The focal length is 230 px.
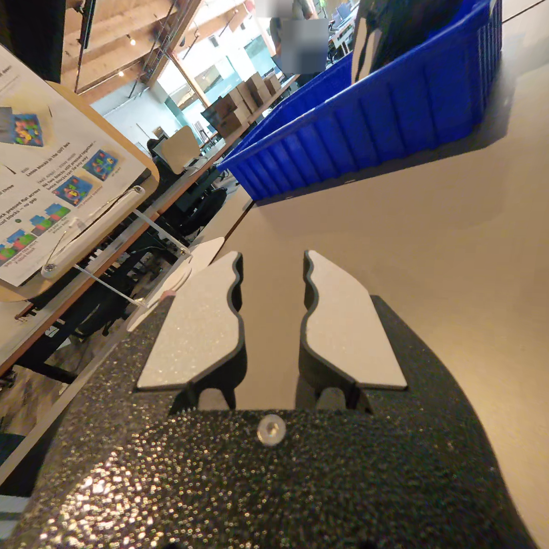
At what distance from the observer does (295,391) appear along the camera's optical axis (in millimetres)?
172

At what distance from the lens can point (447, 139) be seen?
0.261 meters

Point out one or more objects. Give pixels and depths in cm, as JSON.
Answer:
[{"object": "white stand", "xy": [184, 273], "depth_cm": 44.8}, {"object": "beige table", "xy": [416, 267], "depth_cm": 18.3}]

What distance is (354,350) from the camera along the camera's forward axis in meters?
0.071

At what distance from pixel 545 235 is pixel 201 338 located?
21.2 cm

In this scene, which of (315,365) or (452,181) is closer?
(315,365)

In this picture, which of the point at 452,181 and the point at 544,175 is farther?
the point at 452,181

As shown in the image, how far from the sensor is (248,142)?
0.532 m

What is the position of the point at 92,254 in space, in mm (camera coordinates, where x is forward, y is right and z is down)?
(3415, -2702, -290)

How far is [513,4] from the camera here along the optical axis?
15.87 inches

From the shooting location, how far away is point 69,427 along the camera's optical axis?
0.053 m

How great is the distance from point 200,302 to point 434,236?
197mm

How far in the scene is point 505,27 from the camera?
0.364 metres

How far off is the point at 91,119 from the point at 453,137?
0.568 meters

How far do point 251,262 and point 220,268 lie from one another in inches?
9.28

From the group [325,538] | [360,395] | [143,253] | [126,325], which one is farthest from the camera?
[143,253]

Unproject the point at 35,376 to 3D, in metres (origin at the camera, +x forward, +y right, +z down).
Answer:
(3.432, -3.559, 1.519)

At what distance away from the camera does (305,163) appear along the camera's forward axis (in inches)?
14.65
